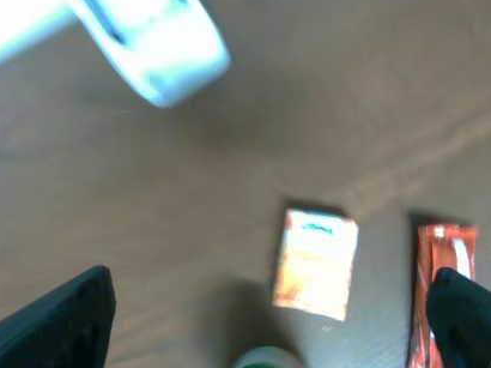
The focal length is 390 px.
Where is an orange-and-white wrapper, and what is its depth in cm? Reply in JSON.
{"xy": [314, 277], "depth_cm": 28.7}
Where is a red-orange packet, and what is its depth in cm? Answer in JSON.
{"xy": [447, 240], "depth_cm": 29.0}
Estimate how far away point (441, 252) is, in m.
0.285
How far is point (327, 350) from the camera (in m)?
0.299
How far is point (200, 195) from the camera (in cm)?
34.0
